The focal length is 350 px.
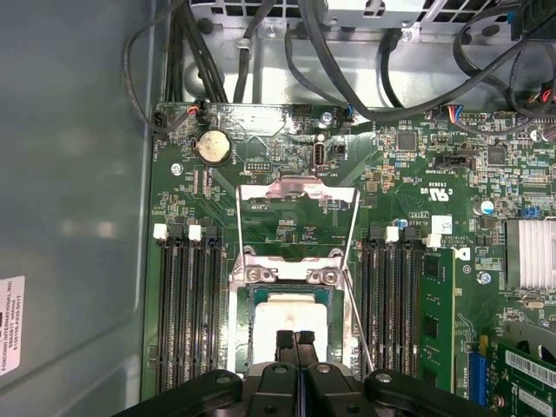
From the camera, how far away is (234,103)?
222 millimetres

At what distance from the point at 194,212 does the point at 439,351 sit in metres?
0.163

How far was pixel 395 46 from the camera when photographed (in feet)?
0.750

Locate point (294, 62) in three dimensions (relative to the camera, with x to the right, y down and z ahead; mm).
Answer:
(13, -103, 237)

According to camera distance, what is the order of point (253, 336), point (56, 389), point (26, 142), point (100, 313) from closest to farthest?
point (26, 142)
point (56, 389)
point (100, 313)
point (253, 336)

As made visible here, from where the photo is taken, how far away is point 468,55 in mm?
238

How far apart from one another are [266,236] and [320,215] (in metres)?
0.036

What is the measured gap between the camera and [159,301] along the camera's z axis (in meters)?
0.209

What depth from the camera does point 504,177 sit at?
0.218 metres

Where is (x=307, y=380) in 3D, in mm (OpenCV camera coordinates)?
(10, 54, 111)

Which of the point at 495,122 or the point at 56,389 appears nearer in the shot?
the point at 56,389

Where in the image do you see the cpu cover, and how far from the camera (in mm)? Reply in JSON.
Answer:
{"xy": [295, 185], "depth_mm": 167}

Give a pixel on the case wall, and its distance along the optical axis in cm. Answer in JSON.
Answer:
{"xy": [78, 174], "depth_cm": 14.4}

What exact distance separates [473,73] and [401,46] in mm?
54

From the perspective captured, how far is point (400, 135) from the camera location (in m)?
0.220

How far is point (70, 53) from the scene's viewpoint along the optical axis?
0.134 meters

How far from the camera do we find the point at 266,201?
217 millimetres

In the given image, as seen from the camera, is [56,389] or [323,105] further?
[323,105]

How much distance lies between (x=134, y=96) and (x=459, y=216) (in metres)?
0.206
